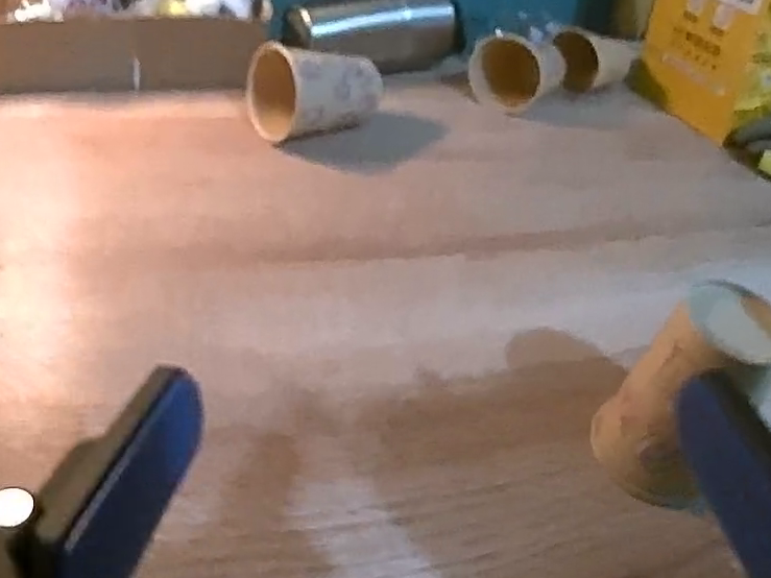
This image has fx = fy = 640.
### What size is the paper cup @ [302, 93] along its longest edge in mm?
Approximately 99 millimetres

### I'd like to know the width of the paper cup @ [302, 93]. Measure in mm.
Approximately 59 millimetres

